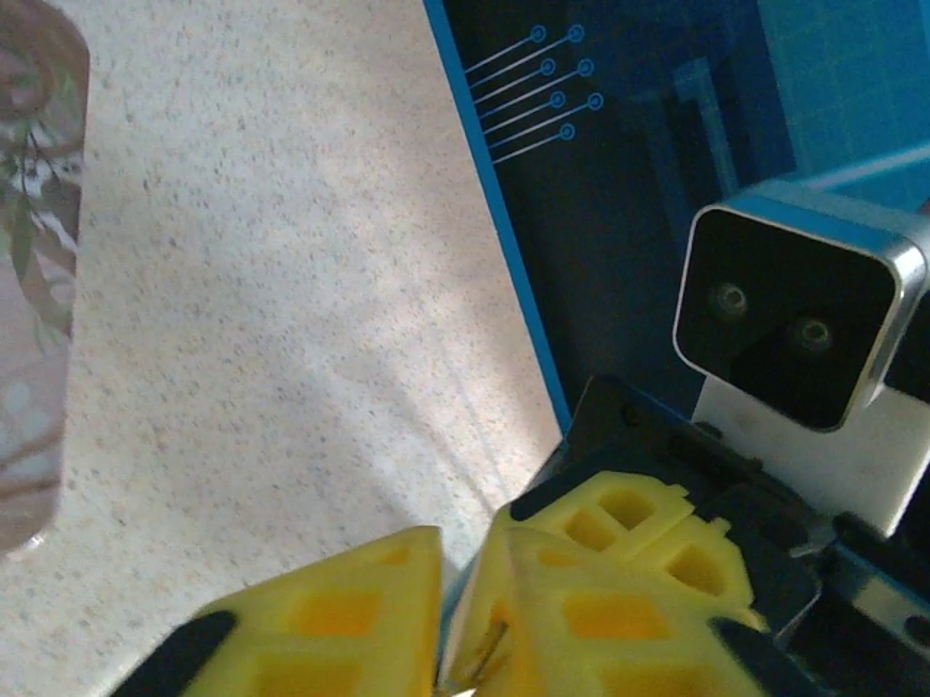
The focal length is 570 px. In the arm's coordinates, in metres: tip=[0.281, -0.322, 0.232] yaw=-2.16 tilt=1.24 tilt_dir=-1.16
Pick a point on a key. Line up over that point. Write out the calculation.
Key: pixel (494, 645)
Where the gripper would land: left of the image
Error right in the image: about 0.012 m
Error up in the image: about -0.014 m
Image right, in the arm's axes = (cos(yaw), sin(yaw)) = (cos(-2.16), sin(-2.16)) = (-0.556, -0.831)
Image up, in the arm's axes = (-sin(yaw), cos(yaw)) = (0.831, -0.556)
Move = error right * image right + error up * image up = 0.012 * (-0.556, -0.831) + (-0.014) * (0.831, -0.556) = (-0.018, -0.002) m
Target = tip + move = (0.281, -0.322) + (-0.018, -0.002) = (0.263, -0.324) m
Length of the move = sqrt((-0.018)^2 + (-0.002)^2) = 0.018 m
Lined up before moving (within 0.02 m)? 0.018 < 0.02, so yes
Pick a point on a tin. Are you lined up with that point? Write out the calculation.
Tin: pixel (29, 291)
Where the gripper would land: left of the image
Error right in the image: about -0.036 m (measured in the arm's xy plane; from this camera angle, the point appears right of the landing spot)
Error up in the image: about 0.076 m
Image right, in the arm's axes = (cos(yaw), sin(yaw)) = (cos(-2.16), sin(-2.16)) = (-0.556, -0.831)
Image up, in the arm's axes = (-sin(yaw), cos(yaw)) = (0.831, -0.556)
Move = error right * image right + error up * image up = -0.036 * (-0.556, -0.831) + 0.076 * (0.831, -0.556) = (0.083, -0.012) m
Target = tip + move = (0.281, -0.322) + (0.083, -0.012) = (0.364, -0.334) m
Length of the move = sqrt(0.083^2 + (-0.012)^2) = 0.084 m
Lined up (within 0.02 m)? 0.084 >= 0.02, so no
